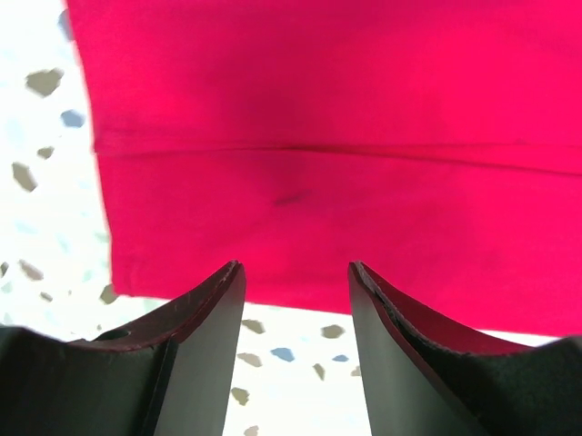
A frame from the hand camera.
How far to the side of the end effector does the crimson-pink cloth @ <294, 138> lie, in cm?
0.1cm left
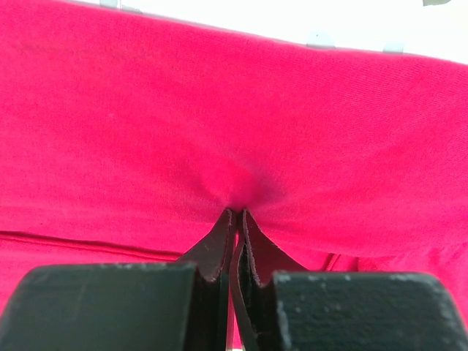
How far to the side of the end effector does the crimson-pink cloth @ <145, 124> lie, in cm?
3.8cm left
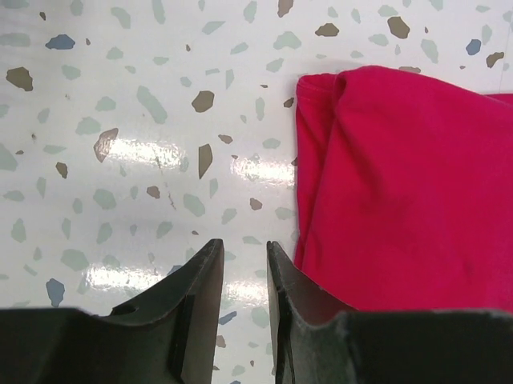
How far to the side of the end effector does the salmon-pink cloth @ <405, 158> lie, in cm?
12.2cm right
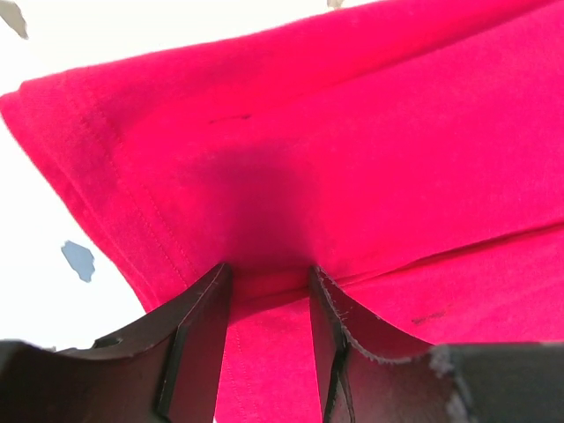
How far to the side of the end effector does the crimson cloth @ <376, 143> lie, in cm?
4.1cm right
